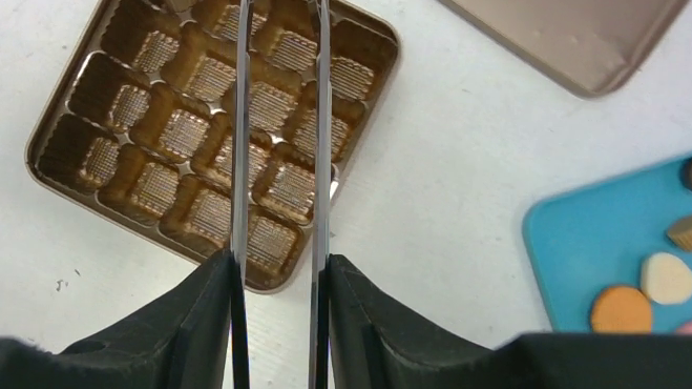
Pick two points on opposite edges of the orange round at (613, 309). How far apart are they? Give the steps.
Actual span ≈ 4.0 cm
Endpoints: (592, 309), (651, 309)
Span in the image = 651 - 592 = 59 px
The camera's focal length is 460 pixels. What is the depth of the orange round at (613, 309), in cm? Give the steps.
Distance = focal length · actual span / span in the image = 460 · 4.0 / 59 = 31.2 cm
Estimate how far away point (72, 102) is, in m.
0.288
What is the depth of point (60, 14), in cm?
33.7
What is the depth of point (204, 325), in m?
0.094
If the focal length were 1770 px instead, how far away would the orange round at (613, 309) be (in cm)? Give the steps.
Distance = focal length · actual span / span in the image = 1770 · 4.0 / 59 = 120.0 cm
